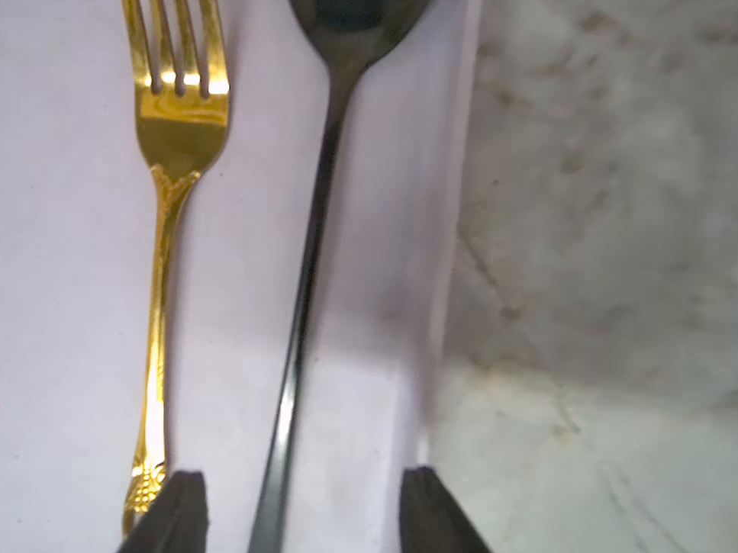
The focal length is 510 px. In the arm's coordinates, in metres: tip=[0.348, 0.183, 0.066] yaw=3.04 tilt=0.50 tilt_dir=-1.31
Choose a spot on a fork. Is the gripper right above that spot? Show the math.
Fork: pixel (181, 97)
Going straight down, the gripper lands at: (338, 408)
Gap right in the picture: about -0.042 m
Gap up in the picture: about 0.077 m
Picture right, in the arm's axes = (cos(yaw), sin(yaw)) = (cos(3.04), sin(3.04)) = (-0.995, 0.101)
Picture up, in the arm's axes = (-sin(yaw), cos(yaw)) = (-0.101, -0.995)
Move = gap right * picture right + gap up * picture up = -0.042 * (-0.995, 0.101) + 0.077 * (-0.101, -0.995) = (0.034, -0.081) m
Goal = tip + move = (0.348, 0.183) + (0.034, -0.081) = (0.382, 0.102) m
Distance to move = sqrt(0.034^2 + (-0.081)^2) = 0.088 m
Lined up (within 0.02 m)? 0.088 >= 0.02, so no
